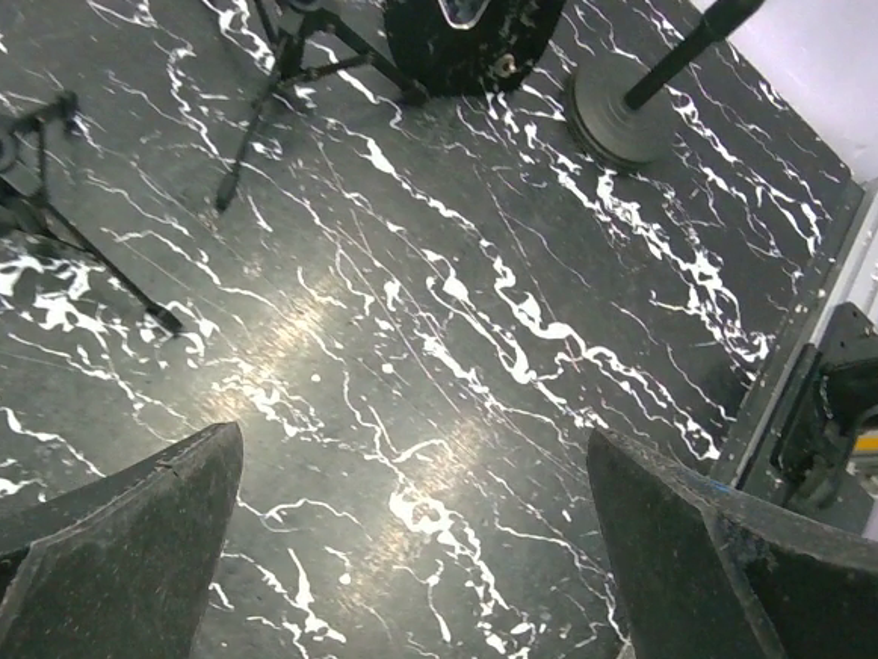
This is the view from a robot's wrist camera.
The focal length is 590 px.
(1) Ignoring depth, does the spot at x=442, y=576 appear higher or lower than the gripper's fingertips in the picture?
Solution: Lower
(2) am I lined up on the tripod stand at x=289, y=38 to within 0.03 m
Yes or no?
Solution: No
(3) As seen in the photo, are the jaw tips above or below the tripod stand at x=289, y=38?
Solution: Below
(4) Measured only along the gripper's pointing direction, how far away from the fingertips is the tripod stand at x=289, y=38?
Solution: 0.283 m
